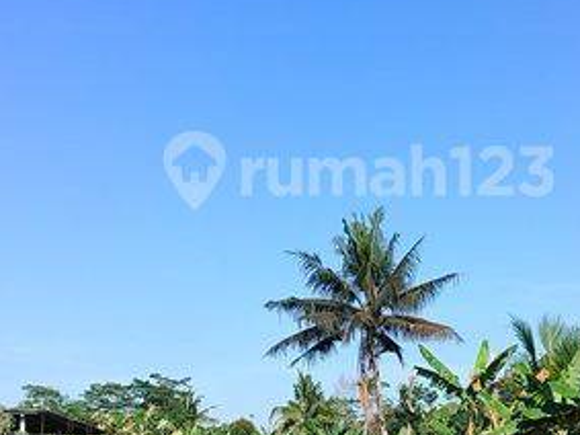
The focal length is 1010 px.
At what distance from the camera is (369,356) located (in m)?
34.6

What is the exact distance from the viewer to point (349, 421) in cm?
5044

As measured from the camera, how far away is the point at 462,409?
87.7ft

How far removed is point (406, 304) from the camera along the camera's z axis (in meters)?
34.6

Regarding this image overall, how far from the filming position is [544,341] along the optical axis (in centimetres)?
2504

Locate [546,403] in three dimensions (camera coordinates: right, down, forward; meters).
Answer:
(5.63, 4.07, 21.92)

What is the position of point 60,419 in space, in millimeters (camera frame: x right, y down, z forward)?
(-6369, 5629, 28913)

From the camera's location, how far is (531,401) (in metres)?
22.8

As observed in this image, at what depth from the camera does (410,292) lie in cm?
3442

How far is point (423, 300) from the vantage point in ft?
114

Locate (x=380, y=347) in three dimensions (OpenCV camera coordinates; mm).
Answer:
(3144, 4491, 34802)

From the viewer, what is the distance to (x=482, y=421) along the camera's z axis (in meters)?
26.2
